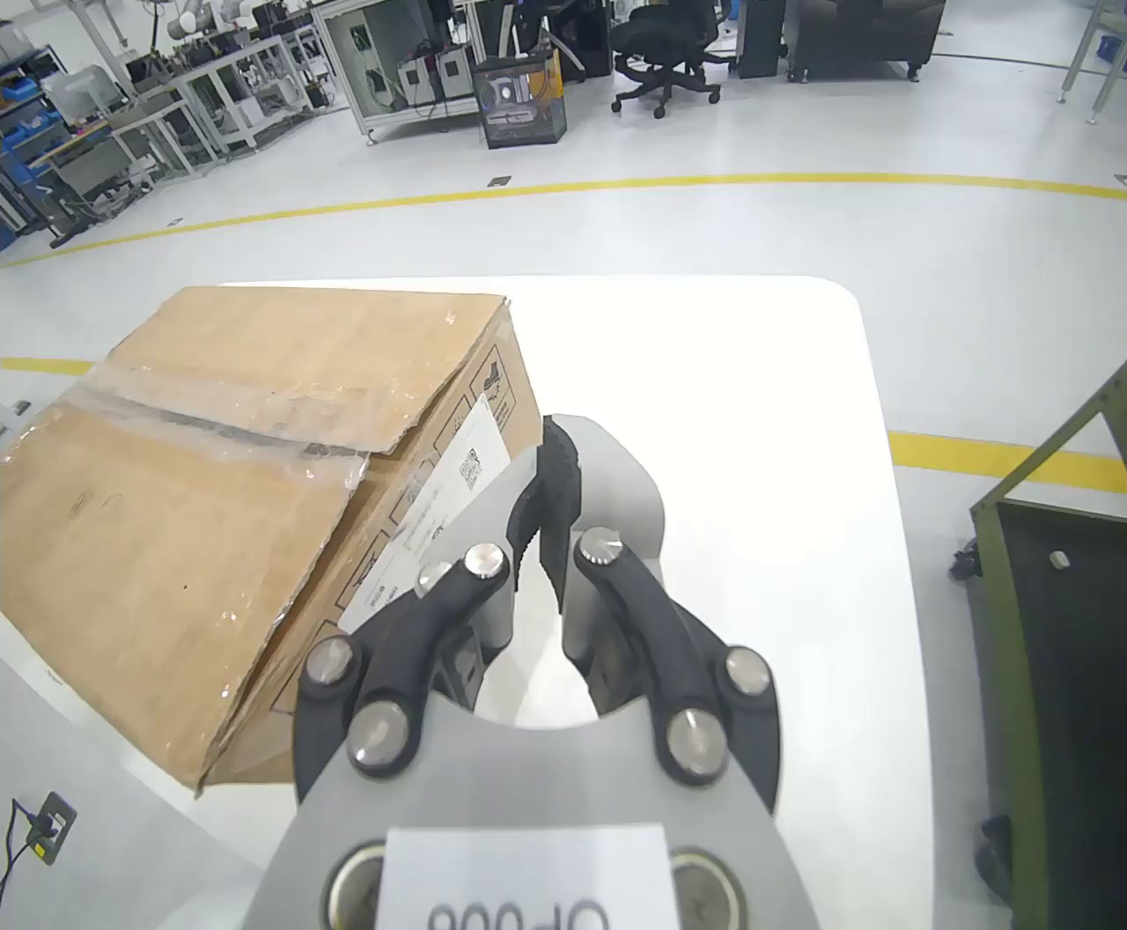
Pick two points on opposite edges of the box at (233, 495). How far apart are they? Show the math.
Actual size ~ 23.4 cm
Edges: (84, 697), (386, 291)
Apparent size = sqrt((386 - 84)**2 + (697 - 291)**2) = 506 px
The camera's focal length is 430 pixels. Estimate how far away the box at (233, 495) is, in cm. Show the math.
Distance from the camera = focal length * actual size / apparent size = 430 * 23.4 / 506 = 19.9 cm
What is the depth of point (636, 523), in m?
0.096
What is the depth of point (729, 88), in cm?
246.1
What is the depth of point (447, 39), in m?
2.770
